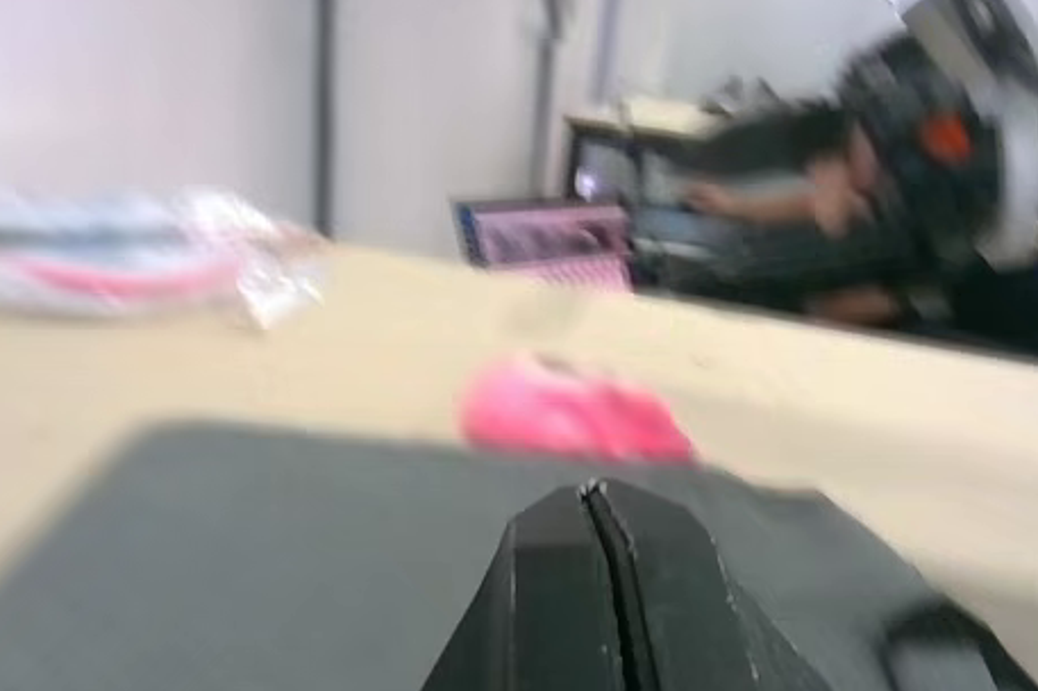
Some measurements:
how far away is the pink plush toy at (537, 405) from the camera in this shot
Measure in cm. Just the number. 41.5
Tell me how long the pink plush toy at (537, 405) is, end to end. Measure in cm. Just the number. 10.0
